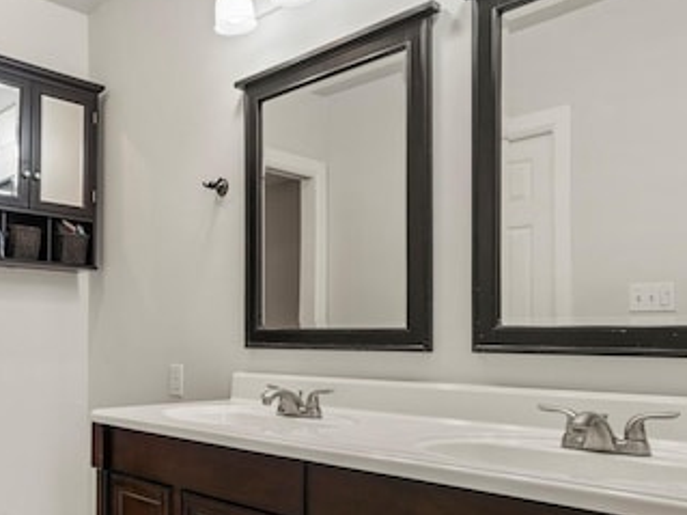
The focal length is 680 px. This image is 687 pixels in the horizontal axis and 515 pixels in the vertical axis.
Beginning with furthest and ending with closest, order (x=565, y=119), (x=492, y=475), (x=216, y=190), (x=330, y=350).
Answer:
1. (x=216, y=190)
2. (x=330, y=350)
3. (x=565, y=119)
4. (x=492, y=475)

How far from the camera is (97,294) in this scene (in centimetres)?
286

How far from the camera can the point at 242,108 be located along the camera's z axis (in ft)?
7.77

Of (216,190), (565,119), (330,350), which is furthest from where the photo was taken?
(216,190)

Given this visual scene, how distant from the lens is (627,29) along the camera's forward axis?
5.33 ft

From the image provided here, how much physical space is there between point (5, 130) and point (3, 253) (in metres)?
0.48

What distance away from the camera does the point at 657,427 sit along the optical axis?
56.8 inches

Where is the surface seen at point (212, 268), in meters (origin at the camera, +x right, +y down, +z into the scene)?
(-0.48, 0.04, 2.42)

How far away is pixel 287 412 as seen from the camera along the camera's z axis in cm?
184

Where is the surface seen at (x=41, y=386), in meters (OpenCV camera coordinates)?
(-1.29, 0.55, 2.70)

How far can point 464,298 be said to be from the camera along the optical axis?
1776 millimetres

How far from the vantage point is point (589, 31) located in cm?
167

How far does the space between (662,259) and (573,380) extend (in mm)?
306

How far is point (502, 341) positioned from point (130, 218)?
168 centimetres

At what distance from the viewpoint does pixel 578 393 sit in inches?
60.7

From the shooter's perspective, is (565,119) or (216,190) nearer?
(565,119)

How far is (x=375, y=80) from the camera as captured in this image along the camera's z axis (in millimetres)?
2011

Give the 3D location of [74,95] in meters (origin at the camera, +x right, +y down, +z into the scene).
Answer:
(-1.14, -0.68, 2.79)

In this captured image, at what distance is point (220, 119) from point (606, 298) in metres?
1.44

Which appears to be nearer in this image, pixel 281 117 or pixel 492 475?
pixel 492 475

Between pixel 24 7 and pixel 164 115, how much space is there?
843mm

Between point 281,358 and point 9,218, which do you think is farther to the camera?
point 9,218

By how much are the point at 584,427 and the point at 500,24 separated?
0.98 meters
